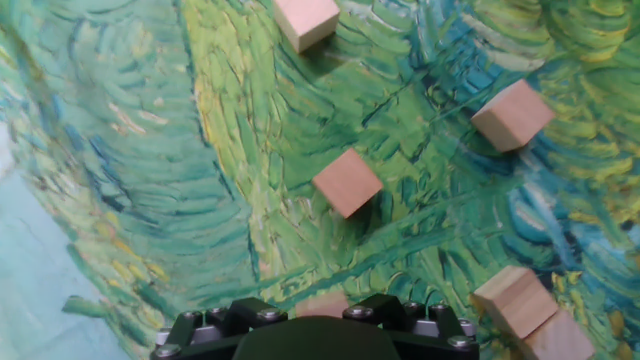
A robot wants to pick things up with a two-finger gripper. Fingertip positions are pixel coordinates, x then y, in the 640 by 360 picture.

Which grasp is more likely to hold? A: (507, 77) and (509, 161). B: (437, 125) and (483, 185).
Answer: A

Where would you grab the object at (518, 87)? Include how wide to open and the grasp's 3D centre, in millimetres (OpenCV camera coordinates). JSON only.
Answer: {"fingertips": [[466, 72], [543, 166]], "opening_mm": 78, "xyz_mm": [118, -36, 292]}

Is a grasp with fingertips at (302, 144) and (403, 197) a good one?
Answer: Yes

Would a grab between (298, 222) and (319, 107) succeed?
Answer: No

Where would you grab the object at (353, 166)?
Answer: [[311, 212], [374, 157]]

